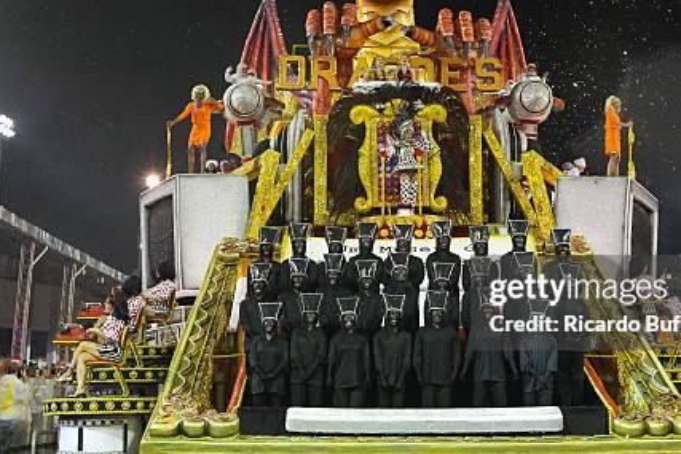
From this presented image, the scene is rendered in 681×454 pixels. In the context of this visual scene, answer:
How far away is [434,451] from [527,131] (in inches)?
315

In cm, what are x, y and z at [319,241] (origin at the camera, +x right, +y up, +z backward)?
(-27, -19, -1373)

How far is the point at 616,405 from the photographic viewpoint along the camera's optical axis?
31.0 feet

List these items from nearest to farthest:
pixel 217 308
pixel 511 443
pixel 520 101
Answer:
pixel 511 443 → pixel 217 308 → pixel 520 101

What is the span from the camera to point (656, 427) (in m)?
8.80

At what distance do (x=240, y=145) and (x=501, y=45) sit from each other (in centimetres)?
489

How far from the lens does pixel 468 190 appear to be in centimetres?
1489

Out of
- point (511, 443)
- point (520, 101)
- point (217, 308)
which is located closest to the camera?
point (511, 443)

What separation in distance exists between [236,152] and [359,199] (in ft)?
14.9

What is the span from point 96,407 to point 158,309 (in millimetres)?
3842

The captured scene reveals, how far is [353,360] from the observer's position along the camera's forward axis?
982cm

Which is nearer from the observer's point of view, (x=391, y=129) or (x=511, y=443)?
(x=511, y=443)

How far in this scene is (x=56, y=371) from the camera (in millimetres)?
21970

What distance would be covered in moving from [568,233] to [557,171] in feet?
10.8

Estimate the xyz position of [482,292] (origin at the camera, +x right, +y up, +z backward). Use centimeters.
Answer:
(141, -65, -1034)

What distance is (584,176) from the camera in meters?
14.3

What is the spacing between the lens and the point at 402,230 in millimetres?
11270

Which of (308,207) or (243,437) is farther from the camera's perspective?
(308,207)

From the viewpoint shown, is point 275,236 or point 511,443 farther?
point 275,236

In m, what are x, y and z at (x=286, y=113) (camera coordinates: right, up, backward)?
(-0.82, 1.71, -15.77)

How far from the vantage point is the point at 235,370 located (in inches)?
423

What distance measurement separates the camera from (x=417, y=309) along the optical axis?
10337 millimetres

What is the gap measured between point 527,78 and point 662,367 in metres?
5.85
